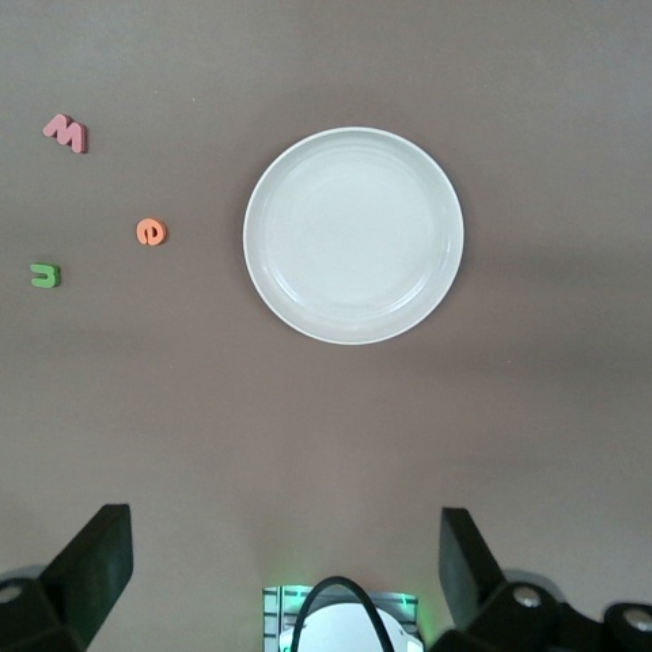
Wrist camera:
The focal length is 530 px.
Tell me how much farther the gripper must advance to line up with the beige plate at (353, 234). Estimated 0.343 meters.
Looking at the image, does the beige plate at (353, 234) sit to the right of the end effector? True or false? true
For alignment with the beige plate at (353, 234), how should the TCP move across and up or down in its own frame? It's 0.041 meters to the right and 0.109 meters up in the gripper's frame.
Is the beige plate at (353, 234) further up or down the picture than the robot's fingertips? The beige plate at (353, 234) is further up in the picture.
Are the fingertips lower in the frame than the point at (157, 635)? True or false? False.
